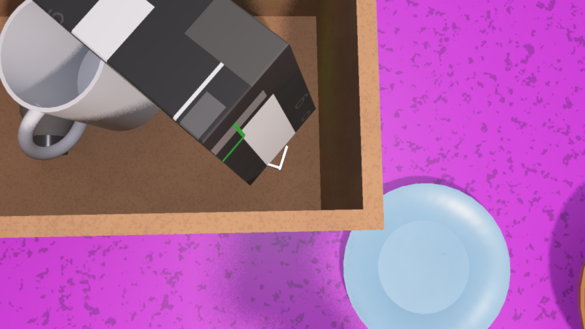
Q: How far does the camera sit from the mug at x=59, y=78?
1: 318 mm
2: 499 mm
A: 2
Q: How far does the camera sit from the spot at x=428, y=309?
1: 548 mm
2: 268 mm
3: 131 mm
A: 1
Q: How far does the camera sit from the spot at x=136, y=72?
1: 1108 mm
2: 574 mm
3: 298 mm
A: 3
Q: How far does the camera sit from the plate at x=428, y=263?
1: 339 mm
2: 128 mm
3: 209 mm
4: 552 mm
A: 4
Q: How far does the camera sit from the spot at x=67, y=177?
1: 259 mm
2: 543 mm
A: 2
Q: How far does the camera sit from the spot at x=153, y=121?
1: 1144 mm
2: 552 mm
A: 2
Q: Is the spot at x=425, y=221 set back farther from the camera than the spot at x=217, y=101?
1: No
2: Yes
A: 2
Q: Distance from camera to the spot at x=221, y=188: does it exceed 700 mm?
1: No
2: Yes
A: 1
